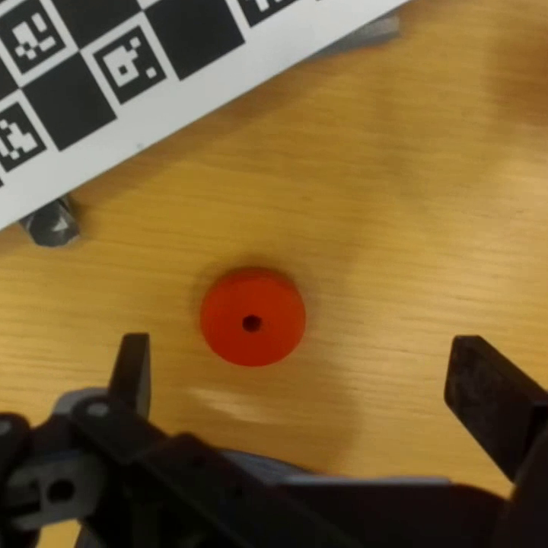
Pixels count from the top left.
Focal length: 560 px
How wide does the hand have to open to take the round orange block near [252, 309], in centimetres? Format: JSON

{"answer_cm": 3.6}

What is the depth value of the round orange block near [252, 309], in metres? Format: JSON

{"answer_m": 0.192}

